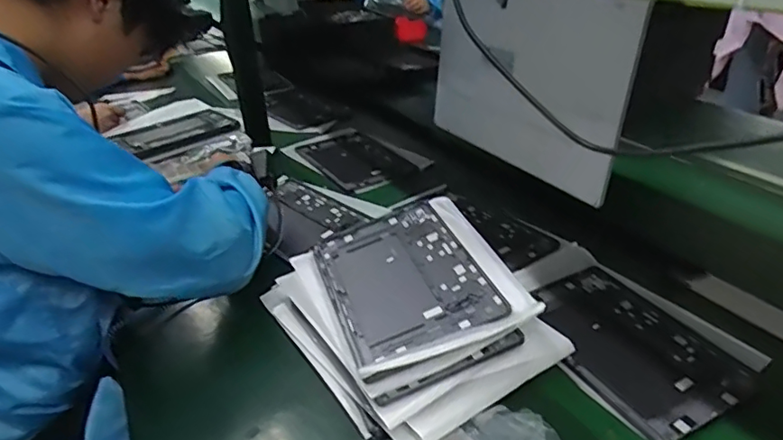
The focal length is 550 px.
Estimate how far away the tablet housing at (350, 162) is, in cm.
113.9
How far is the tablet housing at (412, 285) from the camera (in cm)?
66.7
